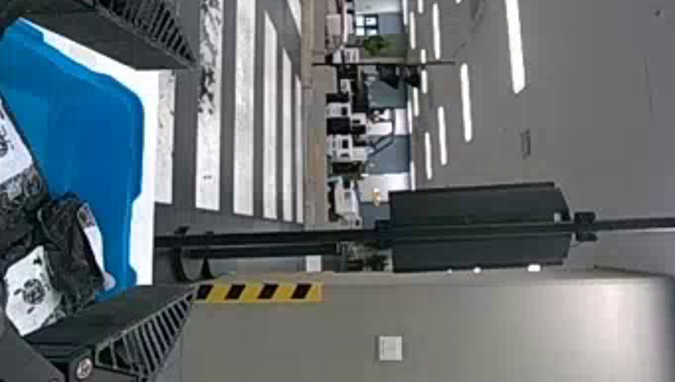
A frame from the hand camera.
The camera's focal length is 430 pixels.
Operator: i need the depth for the bin
Robot: 0.49m.
